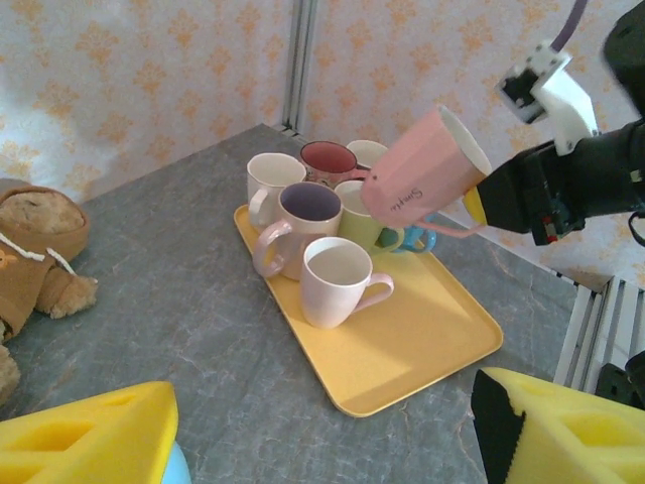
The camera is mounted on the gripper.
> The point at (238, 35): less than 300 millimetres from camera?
No.
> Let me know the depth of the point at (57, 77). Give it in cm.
It's about 52 centimetres away.
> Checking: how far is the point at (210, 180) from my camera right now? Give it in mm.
Maybe 713 millimetres.
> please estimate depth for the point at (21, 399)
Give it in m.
0.40 metres from the camera.
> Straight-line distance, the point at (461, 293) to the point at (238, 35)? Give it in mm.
Looks like 592 millimetres.
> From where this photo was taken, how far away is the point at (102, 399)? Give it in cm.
8 centimetres, roughly.
